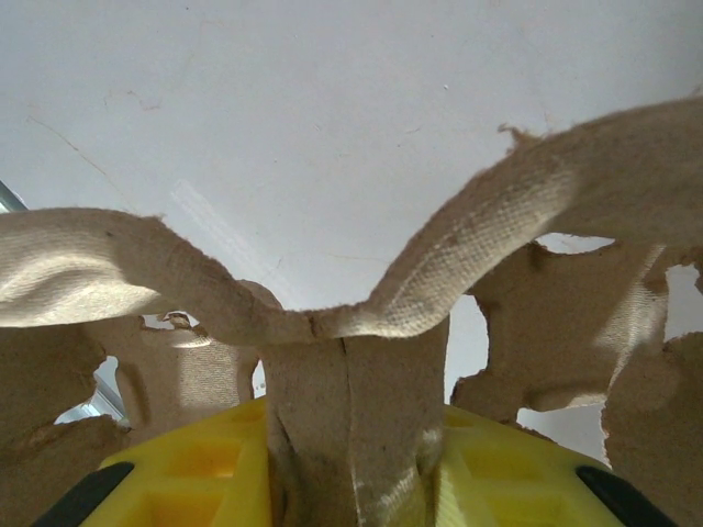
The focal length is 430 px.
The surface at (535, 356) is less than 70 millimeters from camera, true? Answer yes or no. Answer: no
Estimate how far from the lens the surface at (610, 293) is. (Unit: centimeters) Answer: Around 9.1 centimeters.
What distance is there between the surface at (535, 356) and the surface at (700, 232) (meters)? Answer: Roughly 0.040 meters in a straight line.
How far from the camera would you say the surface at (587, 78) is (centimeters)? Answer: Depth: 20.8 centimeters.
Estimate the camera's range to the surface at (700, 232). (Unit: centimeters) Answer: Close to 7.4 centimeters.
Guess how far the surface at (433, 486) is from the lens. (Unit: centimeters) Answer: Maybe 6.7 centimeters.
